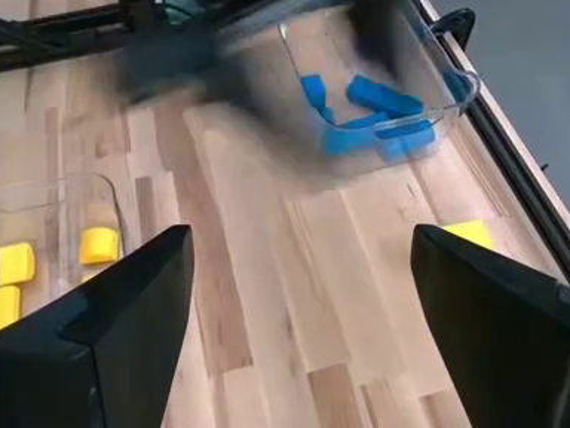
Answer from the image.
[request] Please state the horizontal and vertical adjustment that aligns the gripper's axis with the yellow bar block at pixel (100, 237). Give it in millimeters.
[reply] 179 mm to the left, 189 mm down.
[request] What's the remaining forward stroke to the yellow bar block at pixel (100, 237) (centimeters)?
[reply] About 33.9 cm.
